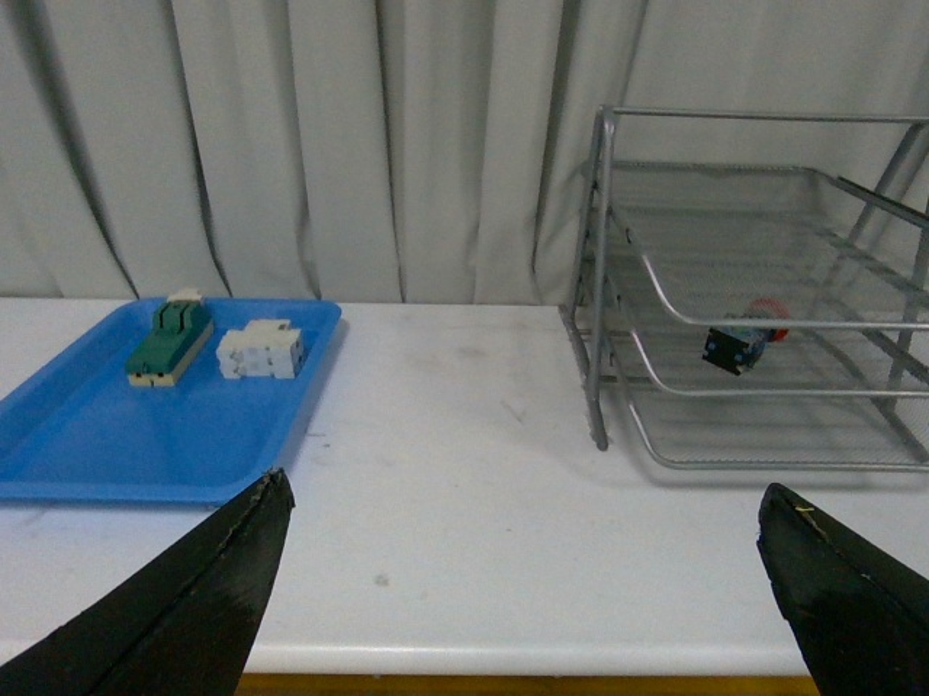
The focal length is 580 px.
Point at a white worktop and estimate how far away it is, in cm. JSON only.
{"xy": [465, 480], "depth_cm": 47.5}
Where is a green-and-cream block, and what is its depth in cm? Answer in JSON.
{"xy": [169, 341], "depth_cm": 59.8}
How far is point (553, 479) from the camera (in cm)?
47.8
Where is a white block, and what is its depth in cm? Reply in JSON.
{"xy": [263, 353], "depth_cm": 58.0}
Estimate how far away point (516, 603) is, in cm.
37.6
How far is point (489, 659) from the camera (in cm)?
34.5
